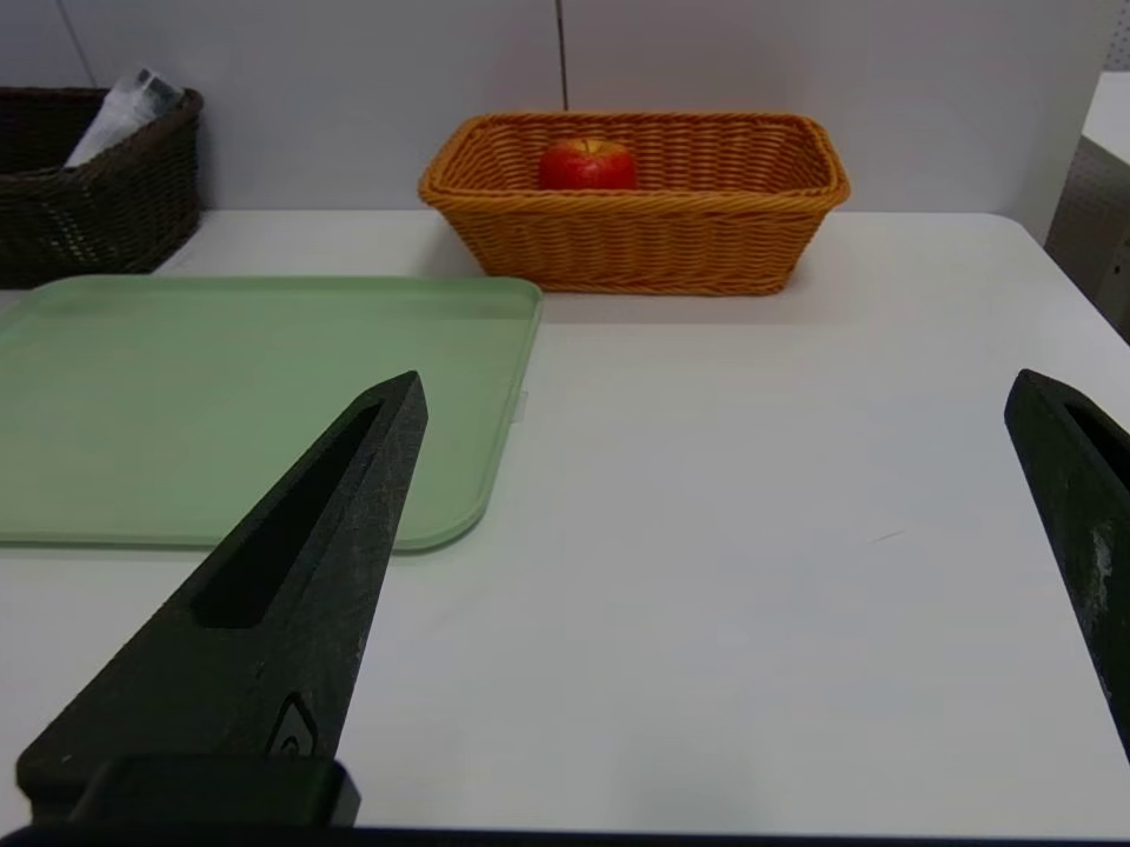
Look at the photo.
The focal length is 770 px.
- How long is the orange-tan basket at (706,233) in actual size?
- 267 mm
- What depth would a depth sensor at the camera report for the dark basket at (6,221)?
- 533 mm
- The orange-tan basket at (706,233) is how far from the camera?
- 516 mm
